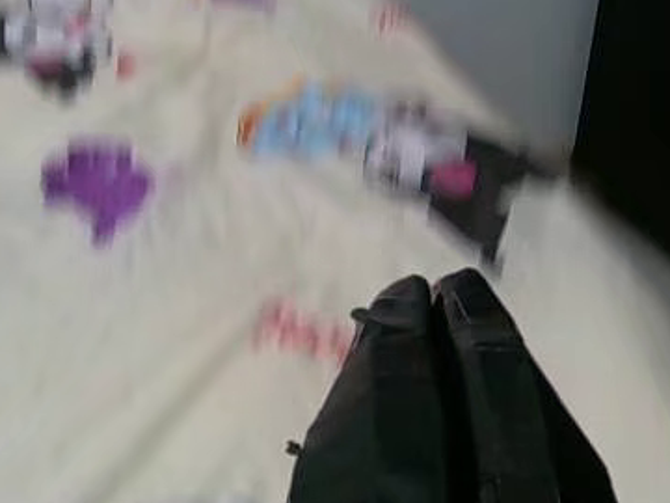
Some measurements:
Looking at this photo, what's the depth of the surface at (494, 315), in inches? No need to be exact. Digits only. 4
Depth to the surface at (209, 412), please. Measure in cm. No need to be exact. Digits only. 46
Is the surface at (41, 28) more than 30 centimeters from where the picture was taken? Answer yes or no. Yes.
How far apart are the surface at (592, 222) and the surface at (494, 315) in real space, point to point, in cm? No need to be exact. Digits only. 54
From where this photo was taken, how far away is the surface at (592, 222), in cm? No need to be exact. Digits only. 59
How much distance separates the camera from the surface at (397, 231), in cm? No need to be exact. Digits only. 58
